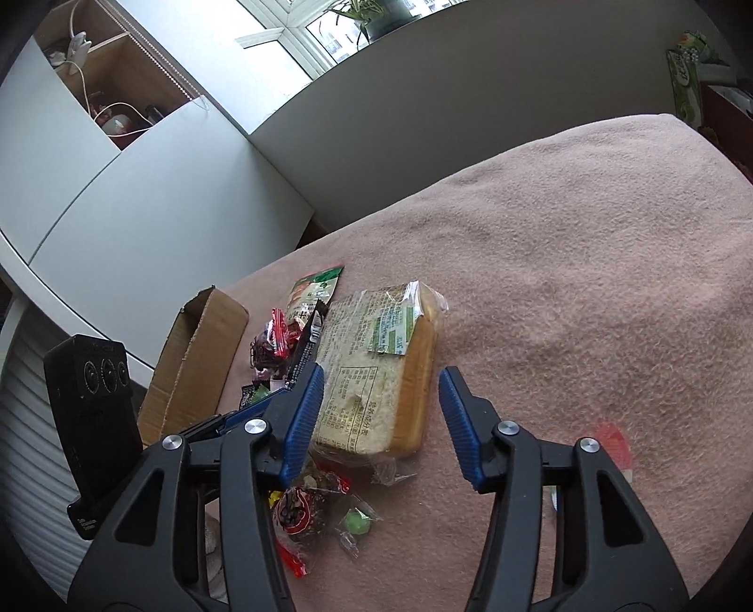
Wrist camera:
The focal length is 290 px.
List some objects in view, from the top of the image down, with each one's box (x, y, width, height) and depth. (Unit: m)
white cabinet: [31, 98, 281, 269], 0.524 m
green snack bag: [285, 266, 59, 68], 0.295 m
packaged bread loaf: [312, 281, 135, 178], 0.167 m
cardboard box: [138, 286, 110, 160], 0.277 m
black snack packet: [286, 300, 43, 88], 0.213 m
red snack packet: [270, 308, 20, 51], 0.242 m
red snack packet: [272, 459, 79, 119], 0.133 m
green wrapped candy: [344, 509, 27, 27], 0.129 m

